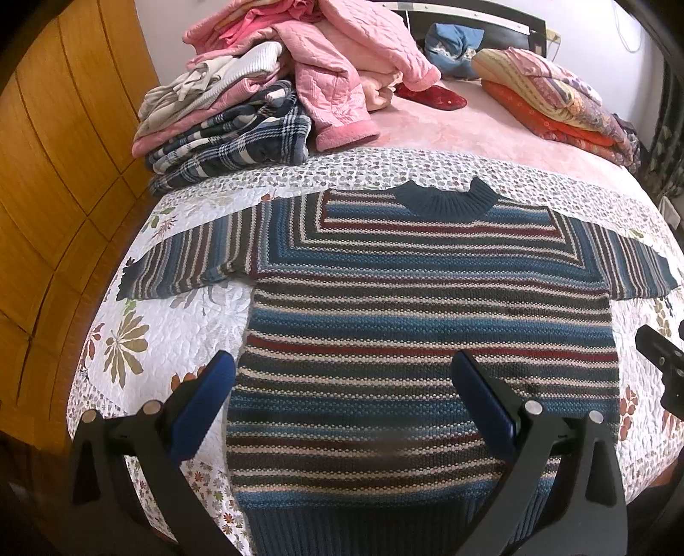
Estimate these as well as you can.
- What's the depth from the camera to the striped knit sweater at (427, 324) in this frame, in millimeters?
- From the lens, the striped knit sweater at (427, 324) is about 284 millimeters away.
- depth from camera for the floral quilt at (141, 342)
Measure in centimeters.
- Looking through the camera, the floral quilt at (141, 342) is about 32.2 centimeters away.
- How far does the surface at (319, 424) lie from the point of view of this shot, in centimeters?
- In camera coordinates, the surface at (319, 424) has a depth of 23.4 centimeters.
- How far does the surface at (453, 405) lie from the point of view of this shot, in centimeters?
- The camera is separated from the surface at (453, 405) by 22.7 centimeters.
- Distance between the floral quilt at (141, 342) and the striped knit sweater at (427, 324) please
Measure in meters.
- The real-world distance between the floral quilt at (141, 342) and the striped knit sweater at (427, 324) is approximately 0.423 meters.
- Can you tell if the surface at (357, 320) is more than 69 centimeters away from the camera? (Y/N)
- N.
